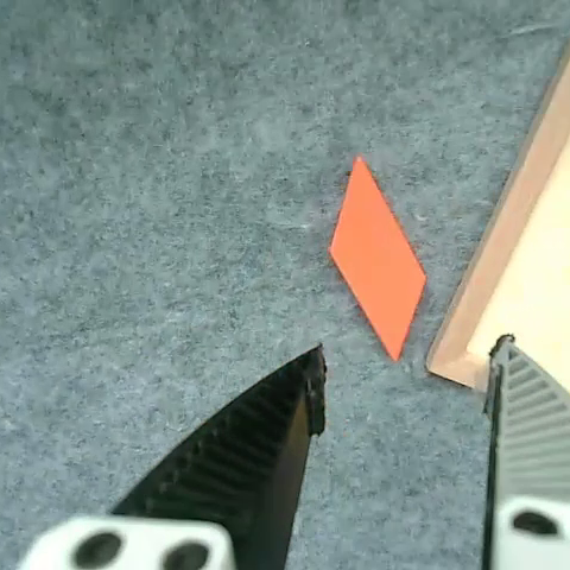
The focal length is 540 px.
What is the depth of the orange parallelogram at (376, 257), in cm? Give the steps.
Physical span ≈ 2.6 cm
Edges: (342, 277), (408, 241)
Span in the image = √((408 − 342)² + (277 − 241)²) = 75 px
Depth = focal length × physical span ÷ span in the image = 540 × 2.6 ÷ 75 = 18.7 cm
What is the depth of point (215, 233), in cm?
19.4
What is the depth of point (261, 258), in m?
0.197
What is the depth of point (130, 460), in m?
0.227
